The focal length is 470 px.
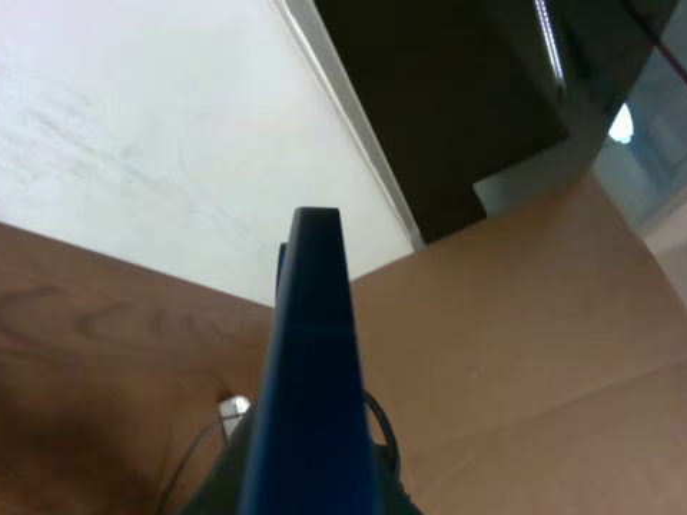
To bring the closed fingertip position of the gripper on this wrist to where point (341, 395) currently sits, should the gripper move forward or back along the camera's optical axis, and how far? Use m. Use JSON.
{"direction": "back", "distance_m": 0.024}

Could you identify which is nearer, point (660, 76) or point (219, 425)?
point (219, 425)

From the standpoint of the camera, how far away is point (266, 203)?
2.120 feet

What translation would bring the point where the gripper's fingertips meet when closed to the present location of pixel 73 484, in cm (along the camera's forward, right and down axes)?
(31.6, -24.3, 17.8)

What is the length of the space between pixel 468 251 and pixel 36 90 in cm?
88.9

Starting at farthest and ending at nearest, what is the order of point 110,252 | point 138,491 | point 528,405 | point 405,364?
point 405,364
point 528,405
point 110,252
point 138,491

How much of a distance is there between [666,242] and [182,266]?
9.868ft

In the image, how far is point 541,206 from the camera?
1032 mm

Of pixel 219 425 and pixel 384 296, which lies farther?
pixel 384 296

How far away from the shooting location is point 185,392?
638 millimetres

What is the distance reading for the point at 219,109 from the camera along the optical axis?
443 millimetres

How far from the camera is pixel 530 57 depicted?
0.669 m

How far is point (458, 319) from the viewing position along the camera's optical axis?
1.027 m

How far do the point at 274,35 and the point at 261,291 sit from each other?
646 millimetres

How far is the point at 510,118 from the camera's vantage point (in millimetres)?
791

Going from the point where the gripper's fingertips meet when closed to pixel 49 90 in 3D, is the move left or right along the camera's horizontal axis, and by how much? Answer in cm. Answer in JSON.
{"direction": "left", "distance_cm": 22.3}

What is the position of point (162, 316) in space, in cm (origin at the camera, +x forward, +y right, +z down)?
(66.4, -26.7, 8.7)

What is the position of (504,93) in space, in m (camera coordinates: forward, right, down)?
(0.722, 0.242, -0.248)

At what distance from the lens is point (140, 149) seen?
0.447m

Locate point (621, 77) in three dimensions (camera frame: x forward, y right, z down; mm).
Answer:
(836, 478, -310)

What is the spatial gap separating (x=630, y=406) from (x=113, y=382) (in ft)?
2.912

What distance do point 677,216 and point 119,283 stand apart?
2792 mm

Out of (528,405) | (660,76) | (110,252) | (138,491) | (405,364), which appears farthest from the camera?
(660,76)

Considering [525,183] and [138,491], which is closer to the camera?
[138,491]

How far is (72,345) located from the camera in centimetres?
48.1

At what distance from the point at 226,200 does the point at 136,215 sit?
0.372 ft

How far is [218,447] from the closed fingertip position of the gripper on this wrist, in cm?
63.6
